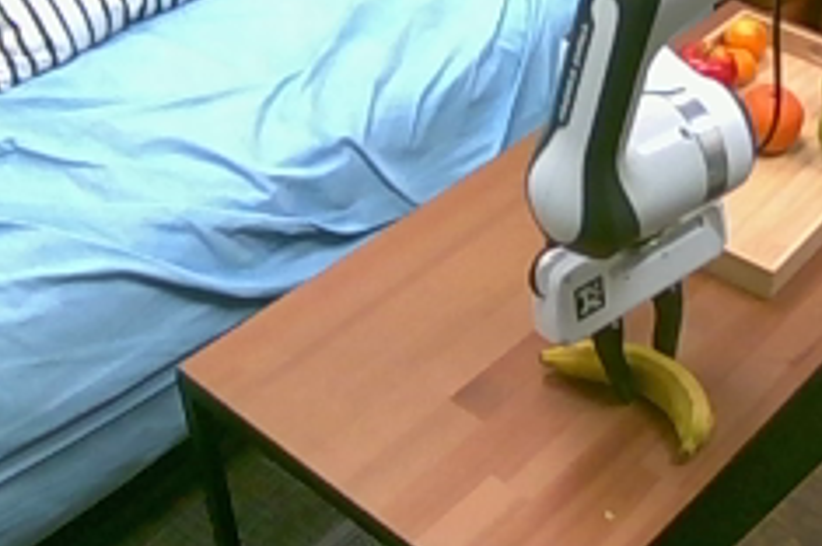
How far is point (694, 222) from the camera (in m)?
1.195
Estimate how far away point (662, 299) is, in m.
1.208
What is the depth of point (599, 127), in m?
0.938
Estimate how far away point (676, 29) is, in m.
0.895
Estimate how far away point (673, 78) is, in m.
1.038
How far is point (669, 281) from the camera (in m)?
1.190
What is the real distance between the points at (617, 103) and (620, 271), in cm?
27.0
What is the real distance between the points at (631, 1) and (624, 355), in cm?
41.1
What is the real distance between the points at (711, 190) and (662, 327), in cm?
24.9
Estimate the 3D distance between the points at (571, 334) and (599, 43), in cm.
31.1
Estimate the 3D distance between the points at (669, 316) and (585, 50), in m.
0.368
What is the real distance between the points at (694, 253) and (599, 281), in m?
0.106
